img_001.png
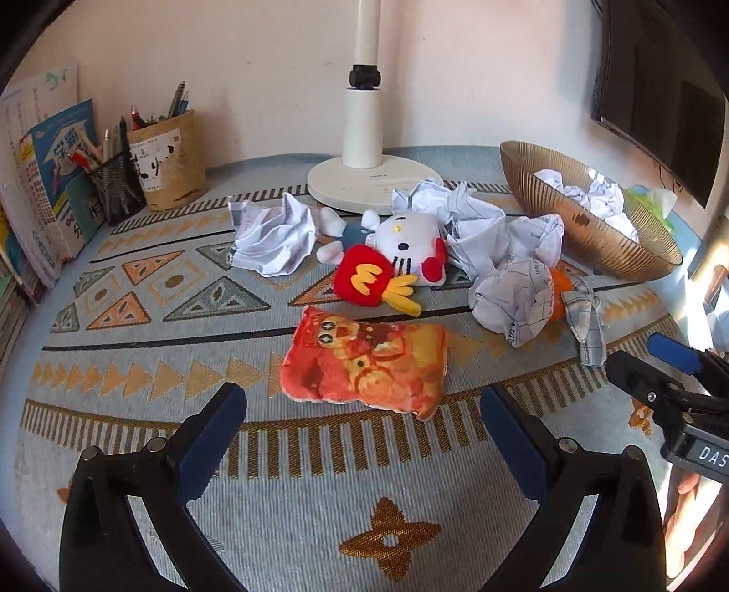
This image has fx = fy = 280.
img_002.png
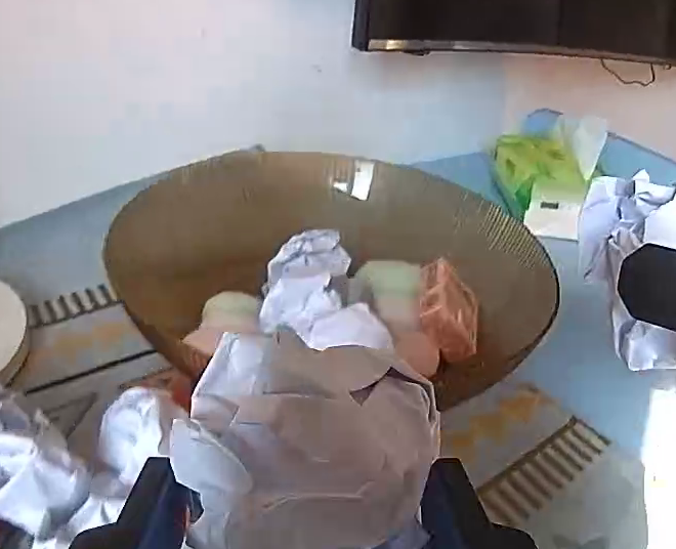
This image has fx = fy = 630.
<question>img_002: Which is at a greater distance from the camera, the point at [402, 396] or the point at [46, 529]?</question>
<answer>The point at [46, 529] is more distant.</answer>
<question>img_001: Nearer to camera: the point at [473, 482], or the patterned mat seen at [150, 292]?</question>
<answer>The point at [473, 482] is in front.</answer>
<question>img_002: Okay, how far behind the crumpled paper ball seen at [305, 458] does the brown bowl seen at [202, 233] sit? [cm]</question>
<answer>32.8 centimeters more distance.</answer>
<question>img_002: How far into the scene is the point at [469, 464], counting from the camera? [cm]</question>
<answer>Close to 32.5 centimeters.</answer>
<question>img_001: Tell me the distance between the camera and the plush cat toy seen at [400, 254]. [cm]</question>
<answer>It's about 17.7 centimeters away.</answer>
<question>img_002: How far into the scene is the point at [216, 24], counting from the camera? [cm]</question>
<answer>The depth is 48.2 centimeters.</answer>
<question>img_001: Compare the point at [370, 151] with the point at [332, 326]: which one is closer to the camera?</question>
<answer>The point at [332, 326] is nearer the lens.</answer>
